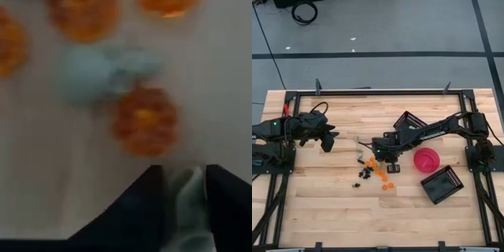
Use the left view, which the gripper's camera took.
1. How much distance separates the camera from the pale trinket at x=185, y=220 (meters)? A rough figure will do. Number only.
0.10
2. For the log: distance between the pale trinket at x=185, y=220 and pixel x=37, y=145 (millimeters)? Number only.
57
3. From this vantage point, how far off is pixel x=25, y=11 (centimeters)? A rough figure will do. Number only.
10
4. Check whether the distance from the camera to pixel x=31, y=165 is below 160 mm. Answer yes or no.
yes
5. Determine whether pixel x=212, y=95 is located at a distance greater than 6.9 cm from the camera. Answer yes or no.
yes
